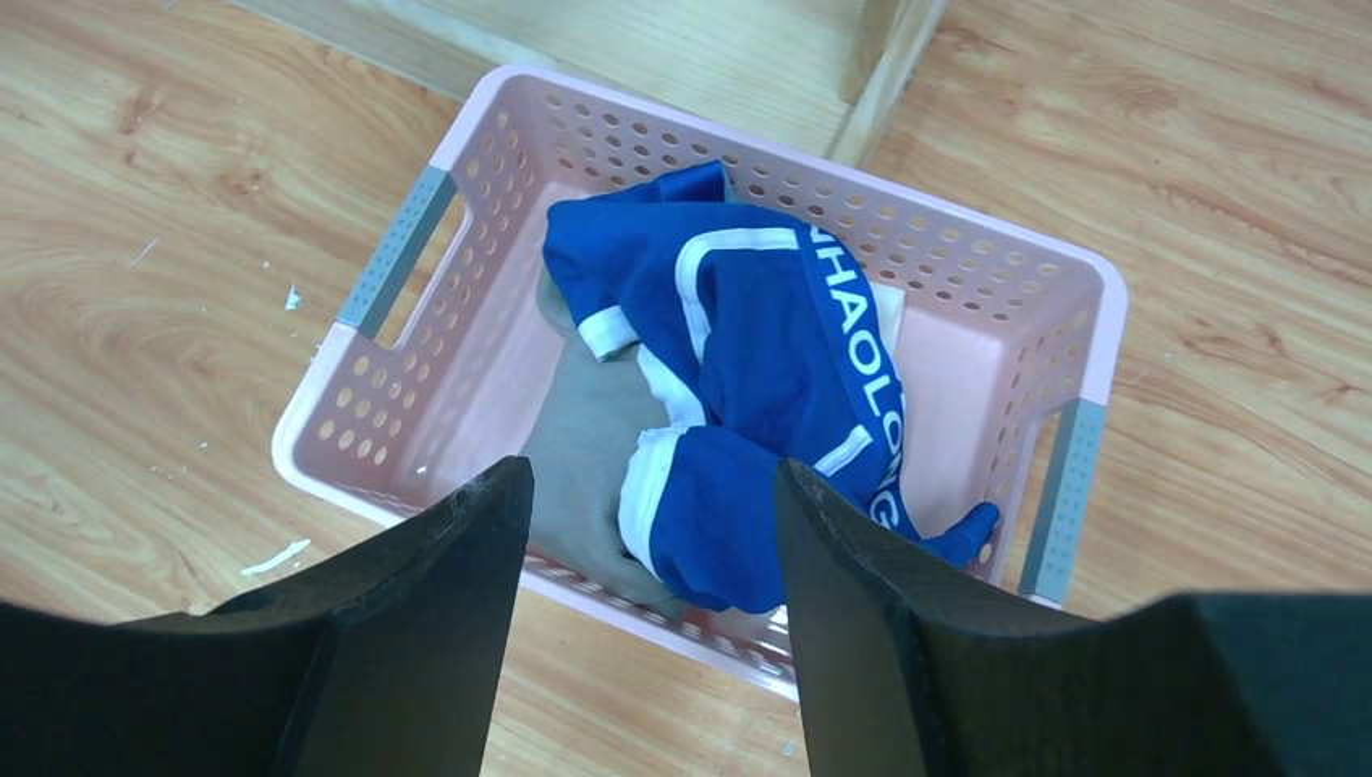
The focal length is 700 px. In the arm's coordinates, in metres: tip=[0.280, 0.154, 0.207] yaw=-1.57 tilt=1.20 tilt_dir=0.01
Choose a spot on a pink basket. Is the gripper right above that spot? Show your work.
Pink basket: pixel (406, 413)
Where the gripper would land: (665, 538)
Gap right in the image ≈ -0.127 m
Gap up in the image ≈ 0.065 m
Image right, in the arm's axes = (cos(yaw), sin(yaw)) = (cos(-1.57), sin(-1.57)) = (0.001, -1.000)
Image up, in the arm's axes = (-sin(yaw), cos(yaw)) = (1.000, 0.001)
Move = gap right × image right + gap up × image up = -0.127 × (0.001, -1.000) + 0.065 × (1.000, 0.001) = (0.065, 0.127) m
Target = tip + move = (0.280, 0.154) + (0.065, 0.127) = (0.345, 0.281) m
Length of the move = √(0.065² + 0.127²) = 0.143 m
Lined up (within 0.02 m)? 0.143 ≥ 0.02, so no
